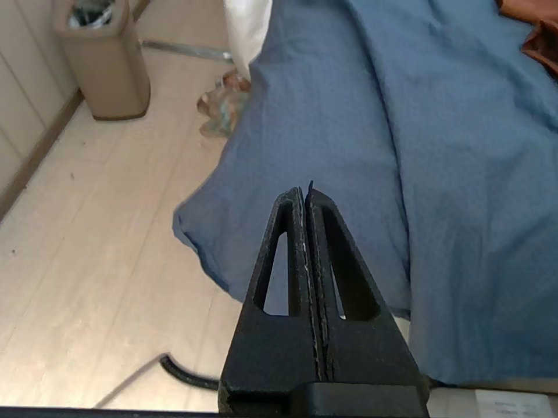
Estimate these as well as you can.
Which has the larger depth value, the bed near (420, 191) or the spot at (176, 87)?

spot at (176, 87)

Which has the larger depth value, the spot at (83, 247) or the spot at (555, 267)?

spot at (83, 247)

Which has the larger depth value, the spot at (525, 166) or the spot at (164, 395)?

spot at (164, 395)

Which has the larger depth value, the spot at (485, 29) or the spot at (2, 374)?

spot at (2, 374)

